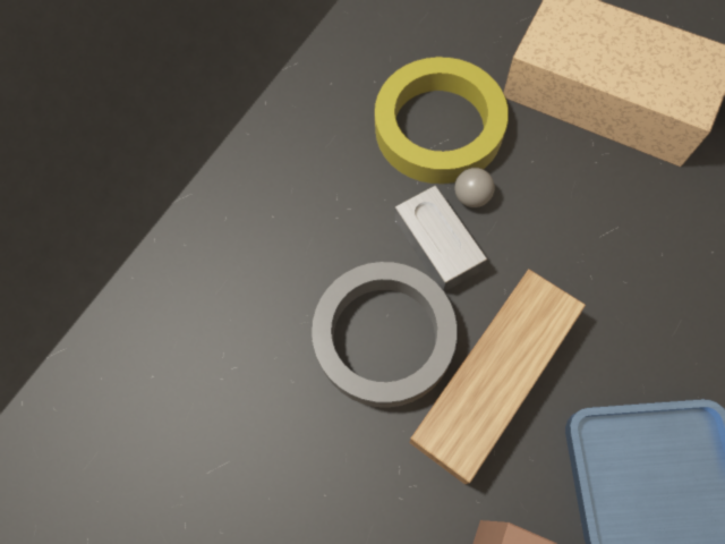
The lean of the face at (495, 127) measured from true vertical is 90°.
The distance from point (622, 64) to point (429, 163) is 17cm.
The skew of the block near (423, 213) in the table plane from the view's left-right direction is 60°.
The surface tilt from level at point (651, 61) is 0°.
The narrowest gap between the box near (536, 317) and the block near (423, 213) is 3cm.
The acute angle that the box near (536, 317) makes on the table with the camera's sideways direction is 53°.
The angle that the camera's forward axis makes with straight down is 21°.
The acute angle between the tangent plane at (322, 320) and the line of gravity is 90°.
